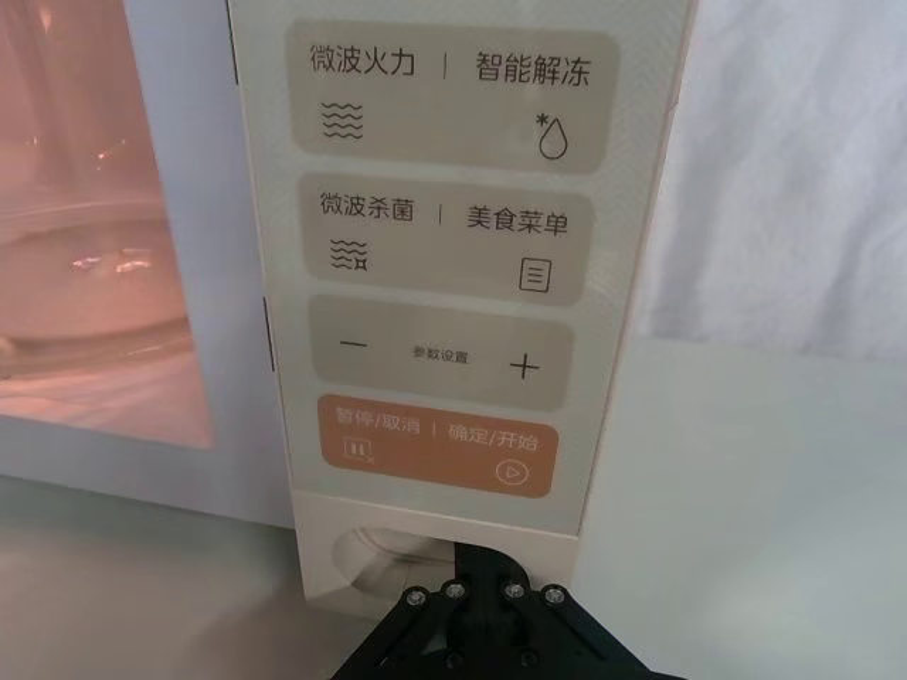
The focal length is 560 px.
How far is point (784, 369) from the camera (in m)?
0.357
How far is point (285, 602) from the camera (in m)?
0.195
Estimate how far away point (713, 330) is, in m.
0.448
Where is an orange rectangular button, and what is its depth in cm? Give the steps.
Location: (398, 439)
Endpoints: (321, 430), (553, 463)
Apparent size = sqrt((553 - 321)^2 + (463 - 430)^2) = 234 px
Actual size ≈ 5.9 cm
Depth = focal length * actual size / apparent size = 560 * 5.9 / 234 = 14.1 cm
